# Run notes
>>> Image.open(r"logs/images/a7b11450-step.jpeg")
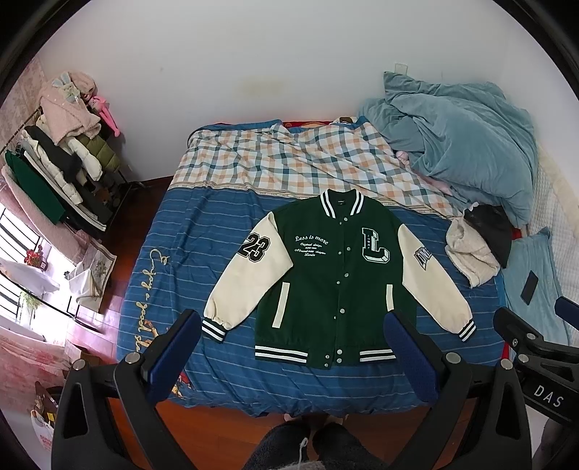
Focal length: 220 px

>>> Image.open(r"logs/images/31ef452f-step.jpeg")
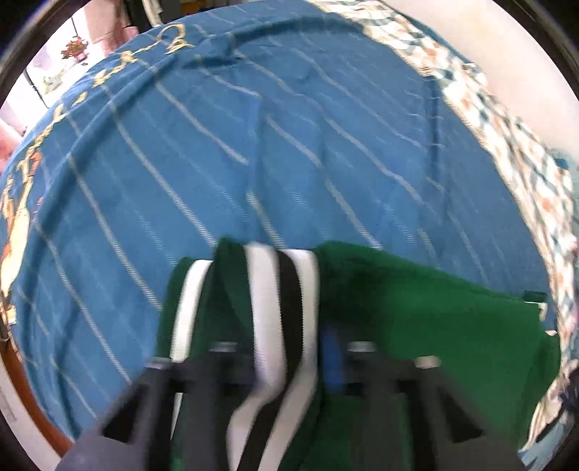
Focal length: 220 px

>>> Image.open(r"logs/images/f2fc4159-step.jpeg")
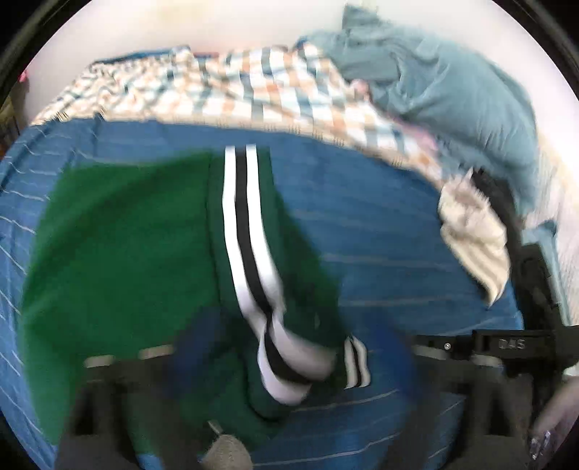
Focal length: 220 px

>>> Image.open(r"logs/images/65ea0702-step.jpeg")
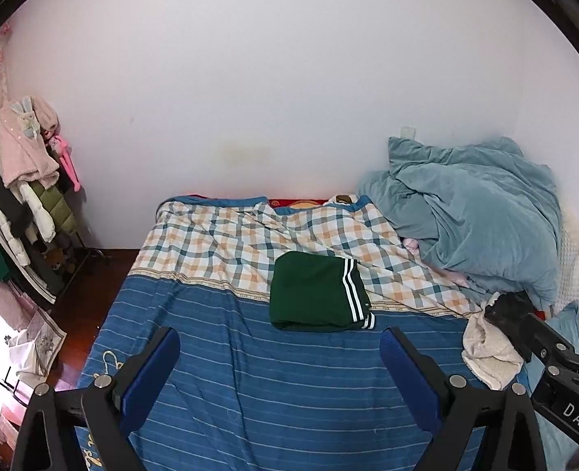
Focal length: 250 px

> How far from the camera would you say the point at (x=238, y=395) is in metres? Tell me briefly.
Maybe 0.55 metres.
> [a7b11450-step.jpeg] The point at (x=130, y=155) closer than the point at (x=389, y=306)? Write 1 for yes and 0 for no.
0
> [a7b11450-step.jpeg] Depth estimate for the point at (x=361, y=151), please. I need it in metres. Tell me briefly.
0.95 metres or so.
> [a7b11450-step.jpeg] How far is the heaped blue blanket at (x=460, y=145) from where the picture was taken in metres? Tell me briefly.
The depth is 0.62 metres.
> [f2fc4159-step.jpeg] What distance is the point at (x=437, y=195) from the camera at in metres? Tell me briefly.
0.45 metres or so.
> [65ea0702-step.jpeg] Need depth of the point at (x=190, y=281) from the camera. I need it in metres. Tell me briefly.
Close to 0.85 metres.
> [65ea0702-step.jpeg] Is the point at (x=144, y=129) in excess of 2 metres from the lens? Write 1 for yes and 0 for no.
0
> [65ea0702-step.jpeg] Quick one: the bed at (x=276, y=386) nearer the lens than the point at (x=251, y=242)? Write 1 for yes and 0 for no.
1
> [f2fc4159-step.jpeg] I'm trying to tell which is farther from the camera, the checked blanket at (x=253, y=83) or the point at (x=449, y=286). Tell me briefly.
The checked blanket at (x=253, y=83) is deeper.
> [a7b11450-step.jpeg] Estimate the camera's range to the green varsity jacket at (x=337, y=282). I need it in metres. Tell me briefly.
About 0.69 metres from the camera.
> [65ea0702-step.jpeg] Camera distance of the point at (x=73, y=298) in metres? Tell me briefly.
It's 1.22 metres away.
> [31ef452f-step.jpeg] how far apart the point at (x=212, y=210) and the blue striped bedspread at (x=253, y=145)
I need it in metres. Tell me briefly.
I'd say 0.07 metres.
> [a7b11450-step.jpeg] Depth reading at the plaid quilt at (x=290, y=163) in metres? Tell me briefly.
I'd say 0.99 metres.
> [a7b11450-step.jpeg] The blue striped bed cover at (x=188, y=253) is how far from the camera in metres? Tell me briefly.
0.77 metres or so.
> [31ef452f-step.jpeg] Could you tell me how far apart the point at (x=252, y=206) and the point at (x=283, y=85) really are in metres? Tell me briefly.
approx 0.15 metres
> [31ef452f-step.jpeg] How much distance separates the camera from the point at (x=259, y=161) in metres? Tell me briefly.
Around 0.16 metres.
